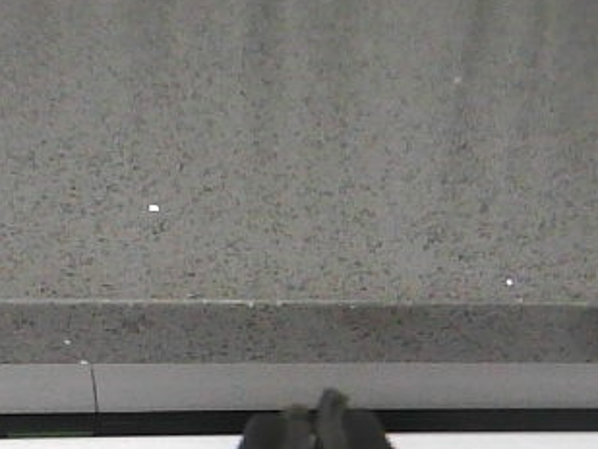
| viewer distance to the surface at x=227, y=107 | 602 millimeters. |
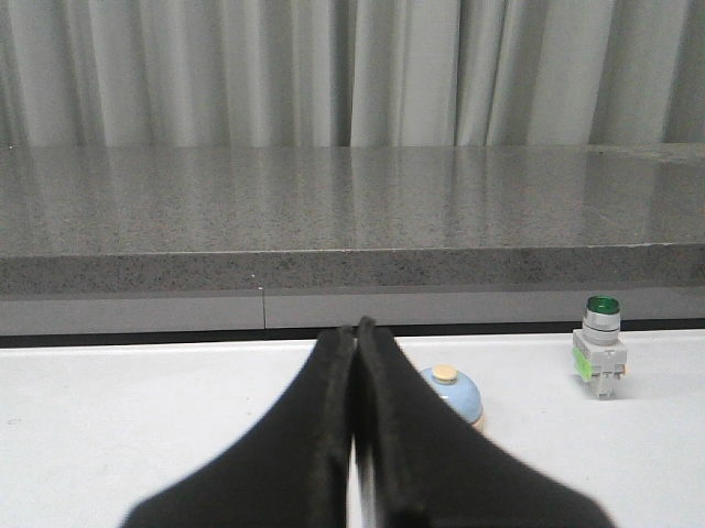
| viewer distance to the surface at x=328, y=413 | 84 millimeters. |
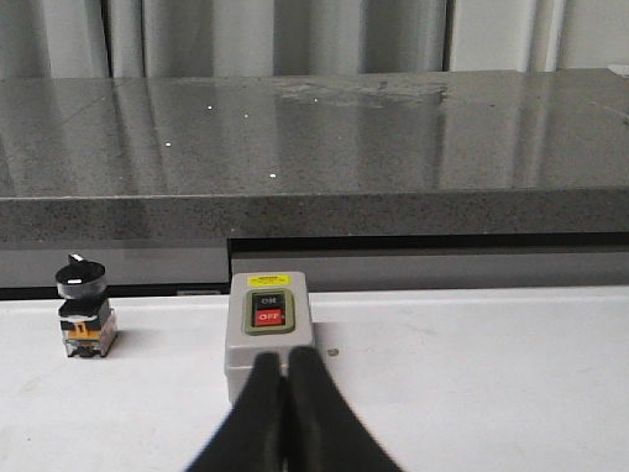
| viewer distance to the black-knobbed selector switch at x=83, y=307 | 430 millimeters. |
